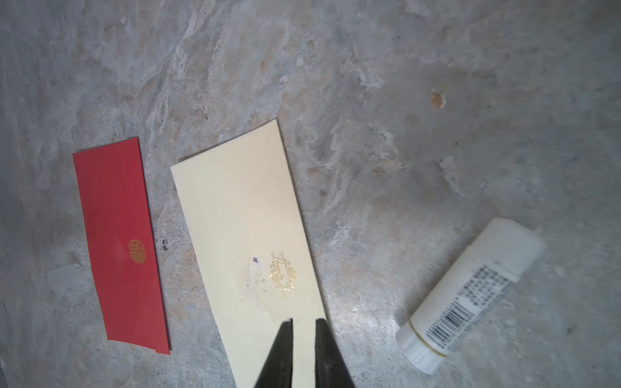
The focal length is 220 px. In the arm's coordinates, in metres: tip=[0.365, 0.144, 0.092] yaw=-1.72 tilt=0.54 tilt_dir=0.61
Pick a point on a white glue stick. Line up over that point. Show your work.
White glue stick: at (492, 263)
Going straight down, the gripper lands at: (335, 270)
Offset right in the image ≈ 0.087 m
Offset up in the image ≈ 0.022 m
Image right, in the arm's axes = (cos(yaw), sin(yaw)) = (cos(-1.72), sin(-1.72)) = (-0.149, -0.989)
Image up, in the arm's axes = (-sin(yaw), cos(yaw)) = (0.989, -0.149)
Move = offset right · image right + offset up · image up = 0.087 · (-0.149, -0.989) + 0.022 · (0.989, -0.149) = (0.009, -0.089) m
New position = tip + move = (0.365, 0.144) + (0.009, -0.089) = (0.374, 0.055) m
Distance to move = √(0.009² + (-0.089)²) = 0.089 m
Lined up already (within 0.02 m)? 0.089 ≥ 0.02, so no
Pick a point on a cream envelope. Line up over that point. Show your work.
Cream envelope: at (234, 183)
Going straight down, the gripper lands at: (335, 270)
Offset right in the image ≈ -0.087 m
Offset up in the image ≈ 0.063 m
Image right, in the arm's axes = (cos(yaw), sin(yaw)) = (cos(-1.72), sin(-1.72)) = (-0.149, -0.989)
Image up, in the arm's axes = (-sin(yaw), cos(yaw)) = (0.989, -0.149)
Move = offset right · image right + offset up · image up = -0.087 · (-0.149, -0.989) + 0.063 · (0.989, -0.149) = (0.075, 0.077) m
New position = tip + move = (0.365, 0.144) + (0.075, 0.077) = (0.440, 0.221) m
Distance to move = √(0.075² + 0.077²) = 0.107 m
Lined up already (within 0.02 m)? 0.107 ≥ 0.02, so no
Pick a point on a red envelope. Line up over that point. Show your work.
Red envelope: at (108, 166)
Going straight down, the gripper lands at: (335, 270)
Offset right in the image ≈ -0.254 m
Offset up in the image ≈ 0.083 m
Image right, in the arm's axes = (cos(yaw), sin(yaw)) = (cos(-1.72), sin(-1.72)) = (-0.149, -0.989)
Image up, in the arm's axes = (-sin(yaw), cos(yaw)) = (0.989, -0.149)
Move = offset right · image right + offset up · image up = -0.254 · (-0.149, -0.989) + 0.083 · (0.989, -0.149) = (0.120, 0.239) m
New position = tip + move = (0.365, 0.144) + (0.120, 0.239) = (0.485, 0.383) m
Distance to move = √(0.120² + 0.239²) = 0.267 m
Lined up already (within 0.02 m)? 0.267 ≥ 0.02, so no
